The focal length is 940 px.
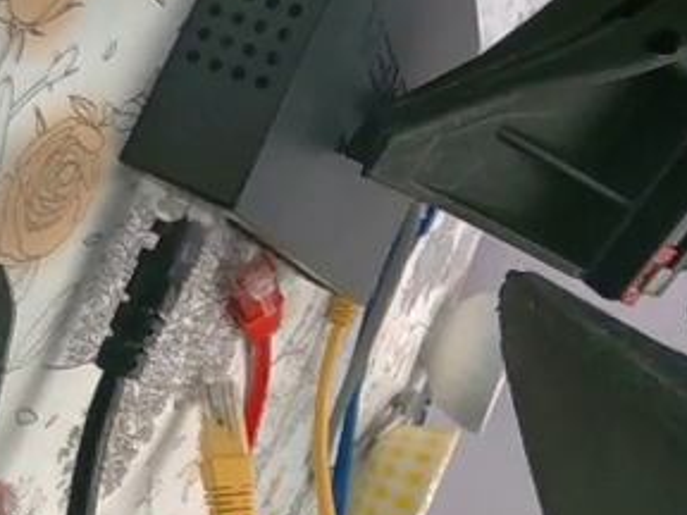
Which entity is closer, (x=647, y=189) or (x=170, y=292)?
(x=170, y=292)

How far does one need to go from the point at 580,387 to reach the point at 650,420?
0.065 feet

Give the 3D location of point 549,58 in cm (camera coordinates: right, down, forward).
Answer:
(5.0, -4.9, 23.0)

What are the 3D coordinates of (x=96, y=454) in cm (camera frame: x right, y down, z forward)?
(-4.7, 3.7, 17.9)

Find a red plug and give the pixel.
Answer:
(258, 289)

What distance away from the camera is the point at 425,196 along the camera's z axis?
22.9 centimetres

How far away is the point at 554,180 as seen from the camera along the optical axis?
0.251 meters

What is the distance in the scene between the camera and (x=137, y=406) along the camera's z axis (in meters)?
0.233

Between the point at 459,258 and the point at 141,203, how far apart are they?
1.934 ft

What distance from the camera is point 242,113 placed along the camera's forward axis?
0.169 m

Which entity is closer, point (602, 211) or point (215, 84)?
point (215, 84)

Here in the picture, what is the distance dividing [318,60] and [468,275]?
0.718m

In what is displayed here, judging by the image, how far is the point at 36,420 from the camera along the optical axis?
7.26 inches

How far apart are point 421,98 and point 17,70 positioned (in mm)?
110

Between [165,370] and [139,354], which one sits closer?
[139,354]

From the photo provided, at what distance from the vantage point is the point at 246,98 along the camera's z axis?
0.170 metres

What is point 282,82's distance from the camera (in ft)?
0.555

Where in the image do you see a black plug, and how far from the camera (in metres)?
(139, 289), 0.177 metres

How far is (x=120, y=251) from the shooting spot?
0.619 feet

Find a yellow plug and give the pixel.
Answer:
(339,306)
